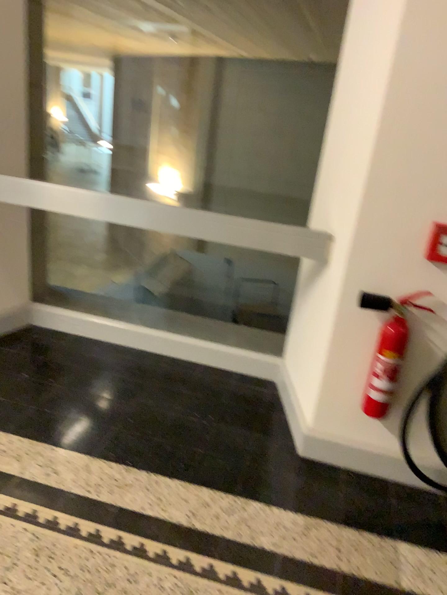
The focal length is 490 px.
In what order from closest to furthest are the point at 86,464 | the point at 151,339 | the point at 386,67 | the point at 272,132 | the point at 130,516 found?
1. the point at 386,67
2. the point at 130,516
3. the point at 86,464
4. the point at 272,132
5. the point at 151,339

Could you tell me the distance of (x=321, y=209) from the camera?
209 centimetres

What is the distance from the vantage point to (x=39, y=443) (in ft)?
6.73

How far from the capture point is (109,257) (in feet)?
9.20

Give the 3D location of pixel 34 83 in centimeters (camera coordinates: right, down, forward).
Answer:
(-100, -112, 260)

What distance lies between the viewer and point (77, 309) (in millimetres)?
3012

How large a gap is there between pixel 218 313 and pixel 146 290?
0.55m

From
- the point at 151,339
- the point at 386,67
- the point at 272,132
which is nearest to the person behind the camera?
the point at 386,67

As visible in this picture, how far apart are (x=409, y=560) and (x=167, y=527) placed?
0.86 metres

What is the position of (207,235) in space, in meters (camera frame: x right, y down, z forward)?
(-0.08, -0.27, 2.17)

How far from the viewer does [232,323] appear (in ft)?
9.86

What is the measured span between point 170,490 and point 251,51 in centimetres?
194

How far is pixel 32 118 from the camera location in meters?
2.64

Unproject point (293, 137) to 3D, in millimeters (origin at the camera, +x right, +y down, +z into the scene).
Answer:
(327, -753, 2342)

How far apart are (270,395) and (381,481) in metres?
0.72

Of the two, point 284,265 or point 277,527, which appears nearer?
point 277,527

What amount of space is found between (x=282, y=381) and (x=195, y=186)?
43.6 inches

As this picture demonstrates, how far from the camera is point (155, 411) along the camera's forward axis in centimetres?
235

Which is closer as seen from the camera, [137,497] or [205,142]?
[137,497]

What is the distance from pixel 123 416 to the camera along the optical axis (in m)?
2.28

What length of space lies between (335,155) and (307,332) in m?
0.79

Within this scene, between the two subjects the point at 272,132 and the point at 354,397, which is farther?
the point at 272,132

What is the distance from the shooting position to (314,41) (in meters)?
2.17
